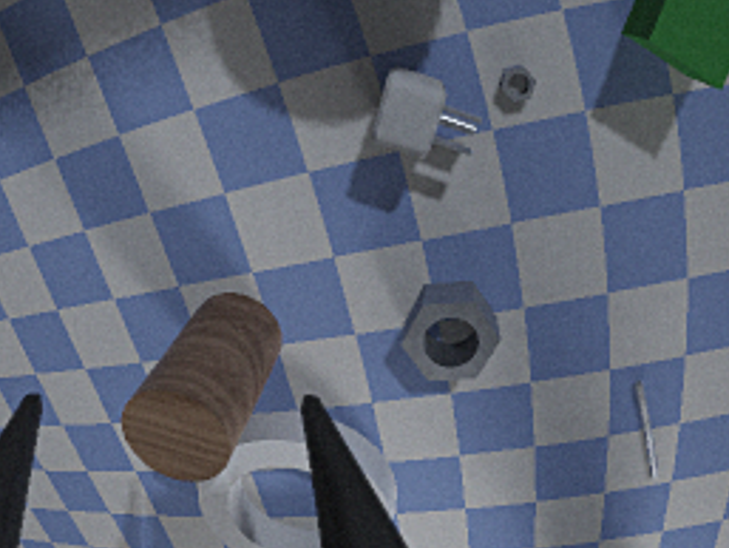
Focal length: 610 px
### Which one is more distant from the lens: the nut located at column 441, row 353 or the spot at column 72, row 410? Answer in a sentence.
The spot at column 72, row 410 is further.

### Depth reading at the plug located at column 418, row 114? In inches, please. Tell me briefly.
Close to 8.5 inches.

### Check whether the distance from the camera to the cylinder located at column 202, row 390 exceeds 3.9 inches.
Yes.

### Which is further off, the spot at column 15, row 299 or the block located at column 687, row 18? Tell me briefly.
The spot at column 15, row 299.

### I want to know how far the spot at column 80, row 168 is from the camera. In inches, please. Answer in a sentence.
It's 10.8 inches away.

